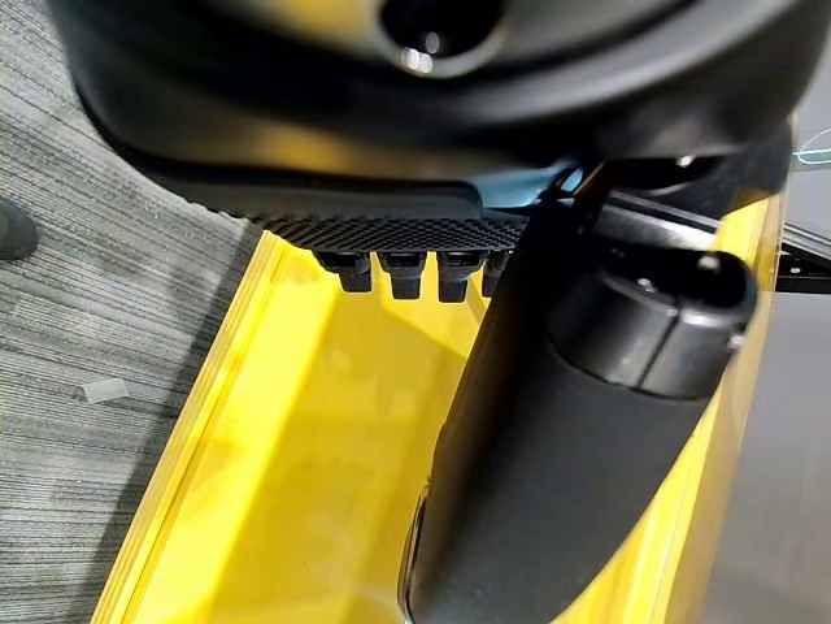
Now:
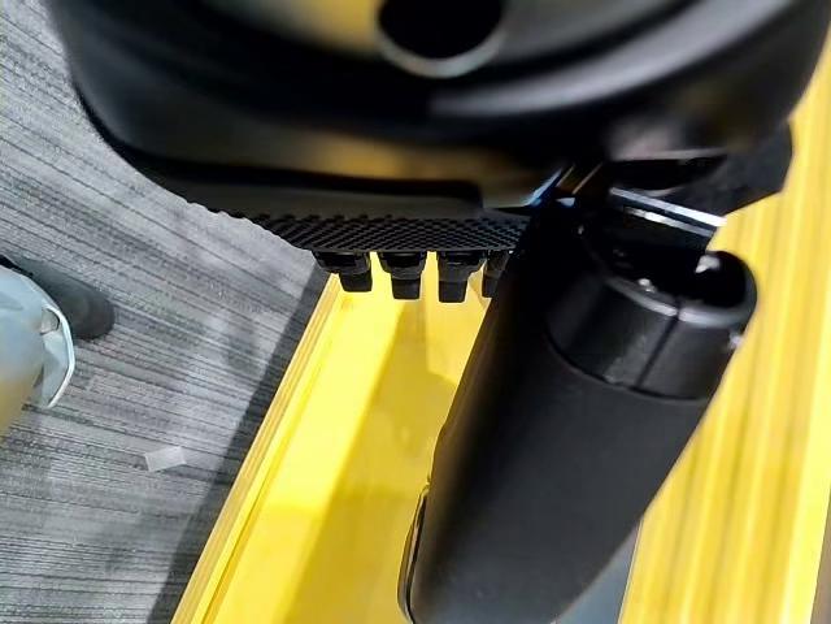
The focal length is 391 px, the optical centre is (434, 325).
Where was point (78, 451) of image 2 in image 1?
[9, 380]
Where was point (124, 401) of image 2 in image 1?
[55, 328]
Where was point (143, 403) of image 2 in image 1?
[77, 332]
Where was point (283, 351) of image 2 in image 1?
[229, 284]
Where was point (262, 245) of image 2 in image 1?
hidden
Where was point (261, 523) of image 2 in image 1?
[213, 447]
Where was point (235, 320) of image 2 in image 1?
[175, 247]
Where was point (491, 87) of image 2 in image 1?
on the gripper
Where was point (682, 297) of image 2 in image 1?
on the gripper
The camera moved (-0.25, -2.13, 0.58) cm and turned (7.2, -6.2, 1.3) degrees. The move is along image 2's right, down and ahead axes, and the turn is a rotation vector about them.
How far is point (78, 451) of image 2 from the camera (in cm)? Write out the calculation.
In image 1: (9, 380)
Lens distortion: small
Without the rotation = (9, 380) rotated by (-7.2, 6.2, -1.3) degrees = (85, 432)
Parallax in y = 432 - 451 = -19 px
Pixels from centre = 432 - 325 = 107 px
Depth = (focal length * move down - pixels from centre * move ahead) / parallax = (391 * (-2.13) - 107 * 0.58) / (-19) = (-832.83 - 62.06) / (-19) = -894.89 / (-19) = 47.1 cm
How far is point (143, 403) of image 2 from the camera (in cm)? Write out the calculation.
In image 1: (77, 332)
Lens distortion: small
Without the rotation = (77, 332) rotated by (-7.2, 6.2, -1.3) degrees = (145, 386)
Parallax in y = 386 - 403 = -17 px
Pixels from centre = 386 - 325 = 61 px
Depth = (focal length * move down - pixels from centre * move ahead) / parallax = (391 * (-2.13) - 61 * 0.58) / (-17) = (-832.83 - 35.38) / (-17) = -868.21 / (-17) = 51.1 cm
